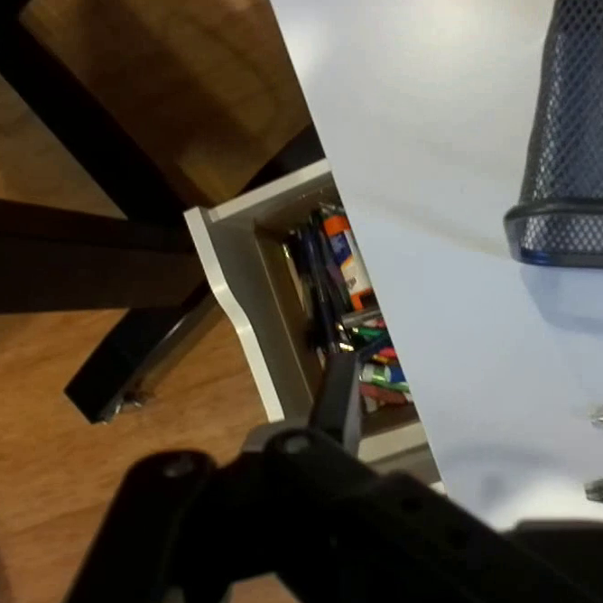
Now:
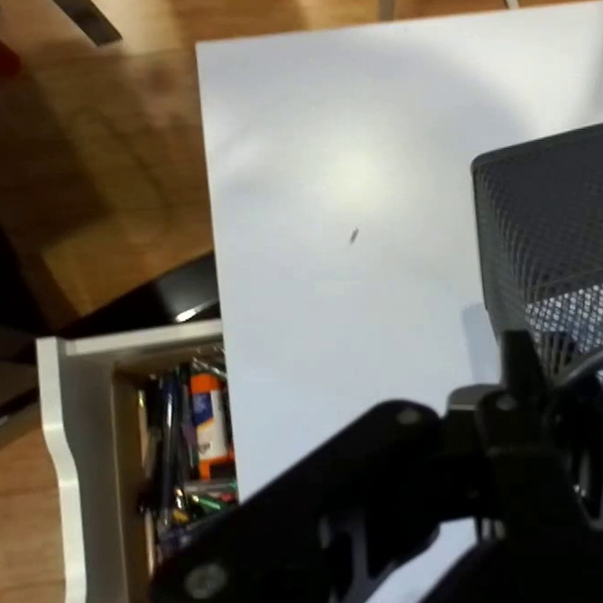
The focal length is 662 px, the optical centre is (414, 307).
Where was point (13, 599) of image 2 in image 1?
hidden
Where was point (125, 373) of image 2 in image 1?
[265, 229]
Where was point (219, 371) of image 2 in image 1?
[341, 207]
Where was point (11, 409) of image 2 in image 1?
[193, 303]
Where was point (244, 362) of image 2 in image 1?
[330, 122]
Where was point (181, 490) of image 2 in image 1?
[342, 325]
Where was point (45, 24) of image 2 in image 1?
out of view
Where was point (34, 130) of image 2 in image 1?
[137, 50]
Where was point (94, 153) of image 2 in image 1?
[193, 56]
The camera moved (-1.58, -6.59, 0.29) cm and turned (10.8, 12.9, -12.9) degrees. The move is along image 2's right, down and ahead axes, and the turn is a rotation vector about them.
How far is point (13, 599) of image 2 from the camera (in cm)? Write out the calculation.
Match in image 1: hidden, so can't triangulate
Depth by eye ≈ 100.3 cm
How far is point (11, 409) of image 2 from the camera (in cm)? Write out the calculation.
Match in image 1: (193, 303)
Lens distortion: small
With the camera's turn undone = (193, 303) rotated by (-10.8, -12.9, 12.9) degrees = (1, 361)
Parallax in y = 361 − 409 = -48 px
Pixels from centre = 361 − 307 = 54 px
Depth = (focal length × move down − pixels from centre × move ahead) ÷ parallax = (662 × (-6.59) − 54 × 0.29) ÷ (-48) = (-4362.58 − 15.66) ÷ (-48) = -4378.24 ÷ (-48) = 91.2 cm
